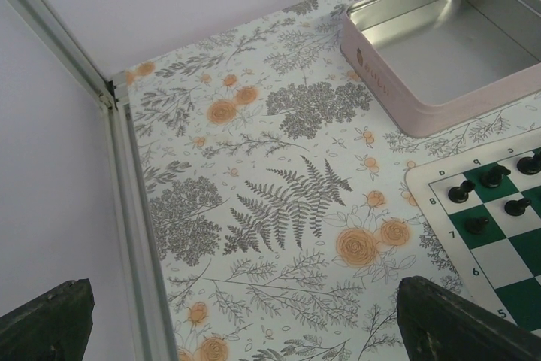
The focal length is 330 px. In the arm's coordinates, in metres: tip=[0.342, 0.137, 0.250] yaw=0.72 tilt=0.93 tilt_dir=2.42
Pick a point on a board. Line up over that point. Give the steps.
Board: pixel (502, 259)
Where the gripper would land: (290, 334)
Error right in the picture ≈ 0.199 m
Error up in the picture ≈ 0.060 m
Picture right, in the arm's axes = (cos(yaw), sin(yaw)) = (cos(0.72), sin(0.72)) = (0.752, 0.659)
Picture up, in the arm's axes = (-sin(yaw), cos(yaw)) = (-0.659, 0.752)
Move = error right × picture right + error up × picture up = 0.199 × (0.752, 0.659) + 0.060 × (-0.659, 0.752) = (0.110, 0.176) m
Target = tip + move = (0.342, 0.137) + (0.110, 0.176) = (0.452, 0.313) m
Distance to move = √(0.110² + 0.176²) = 0.208 m
Lined up before the move (within 0.02 m)? 0.208 ≥ 0.02, so no
